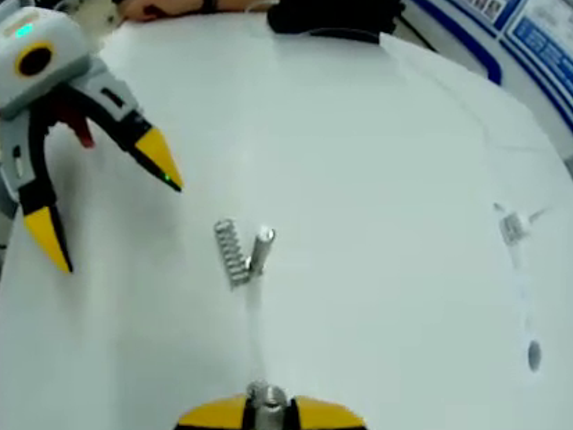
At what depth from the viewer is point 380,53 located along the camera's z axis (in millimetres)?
495

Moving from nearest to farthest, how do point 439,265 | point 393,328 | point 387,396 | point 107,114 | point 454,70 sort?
point 107,114 → point 387,396 → point 393,328 → point 439,265 → point 454,70

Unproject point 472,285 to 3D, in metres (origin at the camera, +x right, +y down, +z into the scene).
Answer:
(0.204, 0.068, 0.266)

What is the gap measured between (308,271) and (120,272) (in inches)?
6.04

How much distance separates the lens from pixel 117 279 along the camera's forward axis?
19.7 centimetres

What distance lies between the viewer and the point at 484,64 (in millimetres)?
1947

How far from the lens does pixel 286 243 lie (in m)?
0.243

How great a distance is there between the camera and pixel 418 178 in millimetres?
323

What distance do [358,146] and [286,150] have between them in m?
0.088

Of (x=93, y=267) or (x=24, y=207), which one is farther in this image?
(x=93, y=267)

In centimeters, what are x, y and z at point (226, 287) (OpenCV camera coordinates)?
(-4.5, 5.5, 21.3)

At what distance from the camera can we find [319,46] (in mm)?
449

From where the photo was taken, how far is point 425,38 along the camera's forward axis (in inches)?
104.56

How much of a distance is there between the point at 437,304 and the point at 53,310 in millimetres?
343

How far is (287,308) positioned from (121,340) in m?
0.131

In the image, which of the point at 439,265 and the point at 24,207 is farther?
the point at 439,265

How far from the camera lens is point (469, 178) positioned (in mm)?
356

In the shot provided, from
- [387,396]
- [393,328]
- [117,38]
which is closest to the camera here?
[387,396]

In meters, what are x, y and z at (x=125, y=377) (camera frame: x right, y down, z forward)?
(-0.116, 0.113, 0.162)

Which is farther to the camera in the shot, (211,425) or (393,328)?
(393,328)

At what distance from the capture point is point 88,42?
0.145 metres

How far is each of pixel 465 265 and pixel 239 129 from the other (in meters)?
0.285

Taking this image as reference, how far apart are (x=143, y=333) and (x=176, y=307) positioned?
33 millimetres
